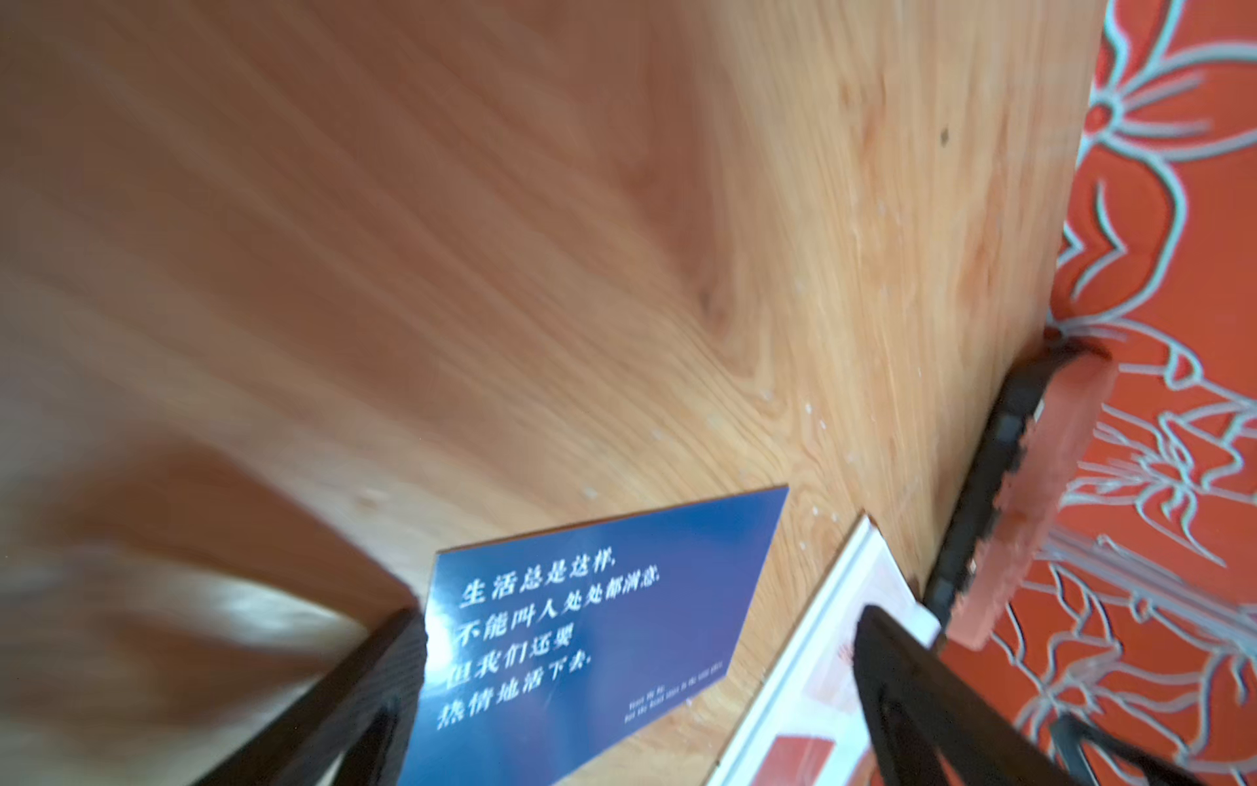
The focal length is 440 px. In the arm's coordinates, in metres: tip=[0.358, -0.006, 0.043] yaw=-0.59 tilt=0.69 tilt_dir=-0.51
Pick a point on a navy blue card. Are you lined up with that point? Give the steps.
Navy blue card: pixel (586, 623)
Going straight down, the gripper lands at: (568, 552)
Offset right in the image ≈ 0.004 m
Offset up in the image ≈ -0.028 m
Image right, in the arm's axes = (cos(yaw), sin(yaw)) = (cos(-0.59), sin(-0.59)) = (0.831, -0.556)
Image up, in the arm's axes = (-sin(yaw), cos(yaw)) = (0.556, 0.831)
Move = offset right × image right + offset up × image up = 0.004 × (0.831, -0.556) + (-0.028) × (0.556, 0.831) = (-0.012, -0.025) m
New position = tip + move = (0.358, -0.006) + (-0.012, -0.025) = (0.346, -0.031) m
Distance to move = √((-0.012)² + (-0.025)²) = 0.028 m
Lined up (within 0.02 m)? 0.028 ≥ 0.02, so no
